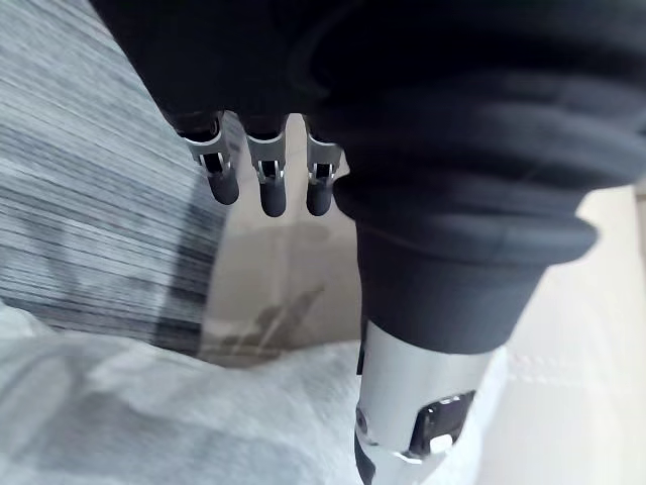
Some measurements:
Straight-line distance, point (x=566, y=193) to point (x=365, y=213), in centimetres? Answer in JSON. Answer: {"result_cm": 3.6}
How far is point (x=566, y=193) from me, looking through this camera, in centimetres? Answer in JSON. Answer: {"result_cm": 5.4}
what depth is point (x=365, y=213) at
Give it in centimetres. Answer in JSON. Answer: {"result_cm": 6.5}
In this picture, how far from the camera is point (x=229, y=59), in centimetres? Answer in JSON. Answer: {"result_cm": 6.3}
